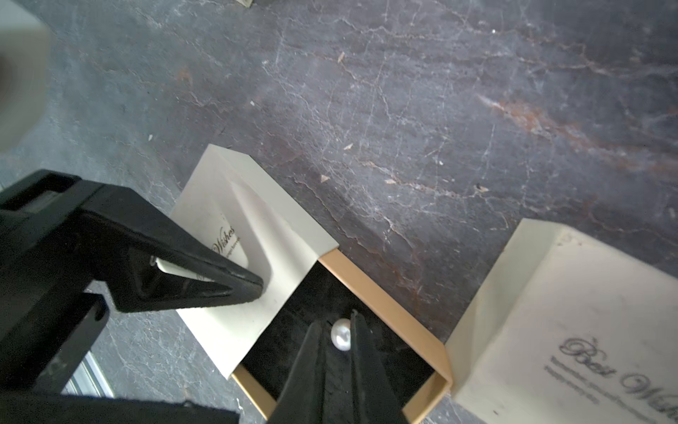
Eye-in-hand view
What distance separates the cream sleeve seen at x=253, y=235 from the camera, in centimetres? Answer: around 13.1 centimetres
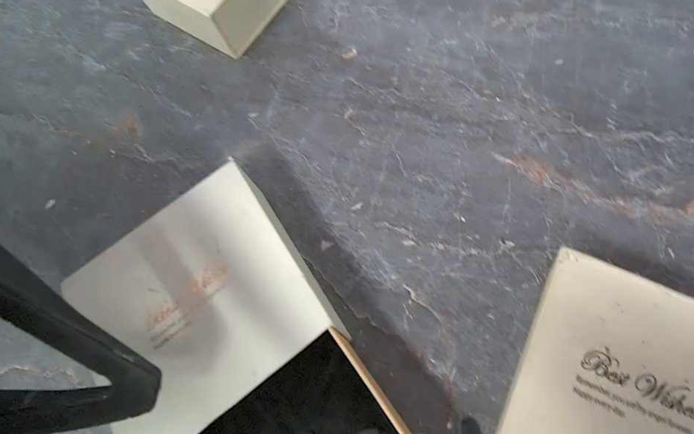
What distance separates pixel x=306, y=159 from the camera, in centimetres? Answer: around 27.6 centimetres
